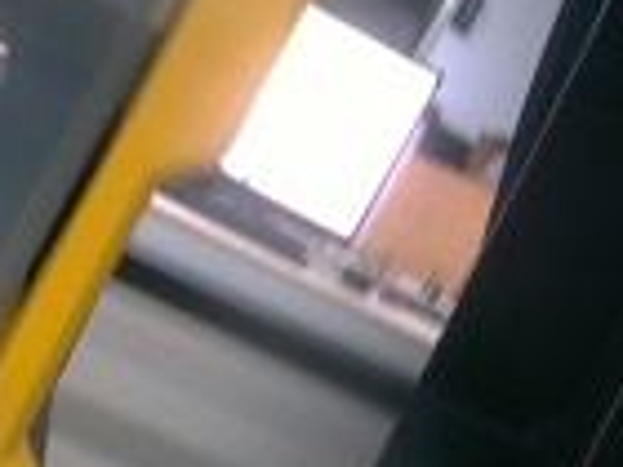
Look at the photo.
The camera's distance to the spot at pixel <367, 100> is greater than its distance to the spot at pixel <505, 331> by 57 cm.
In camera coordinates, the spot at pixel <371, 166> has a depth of 183 cm.
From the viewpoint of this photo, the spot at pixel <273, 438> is 149 cm away.
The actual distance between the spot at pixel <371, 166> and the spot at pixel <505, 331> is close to 67 cm.
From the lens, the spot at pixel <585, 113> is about 119 cm away.
